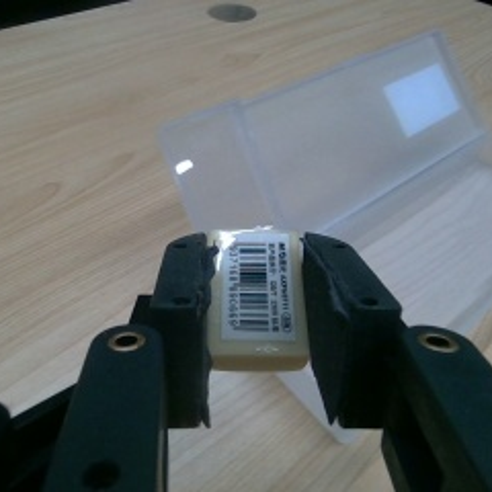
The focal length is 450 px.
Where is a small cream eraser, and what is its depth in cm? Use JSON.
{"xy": [257, 322], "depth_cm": 8.6}
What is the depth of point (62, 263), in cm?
22.0
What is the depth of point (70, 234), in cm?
23.3
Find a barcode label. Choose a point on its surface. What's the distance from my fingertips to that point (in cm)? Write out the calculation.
Where the fingertips would meet: at (249, 275), depth ≈ 11.4 cm
Barcode label: at (255, 261), depth ≈ 9.6 cm
Ahead = object depth − fingertip depth = 9.6 − 11.4 = -1.8 cm
Right of the fingertips ≈ 0.0 cm
Down from the fingertips ≈ -0.4 cm
Total distance = √(ahead² + right² + down²) = √((-1.8)² + 0.0² + (-0.4)²) = 1.8 cm
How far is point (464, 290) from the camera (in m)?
0.214
